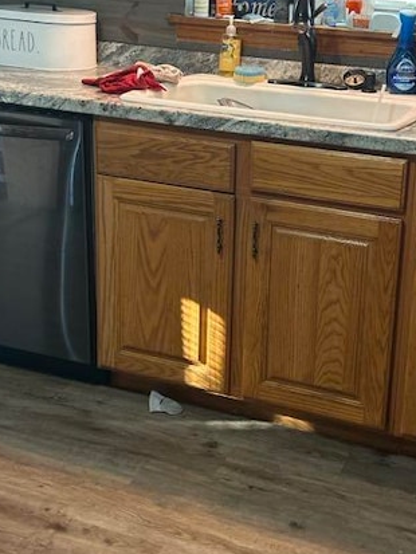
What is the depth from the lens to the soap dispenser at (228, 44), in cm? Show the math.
Opposite edges: (232, 18), (227, 76)
Real size across the view ≈ 18.6 cm
Size in the image = √((232 − 227)² + (76 − 18)²) = 58 px
Focal length ≈ 830 px
Depth = focal length × real size / size in the image = 830 × 18.6 / 58 = 266.2 cm
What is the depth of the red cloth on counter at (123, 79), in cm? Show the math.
Opposite edges: (82, 84), (157, 77)
Real size across the view ≈ 22.2 cm
Size in the image = √((157 − 82)² + (84 − 77)²) = 75 px
Depth = focal length × real size / size in the image = 830 × 22.2 / 75 = 245.7 cm
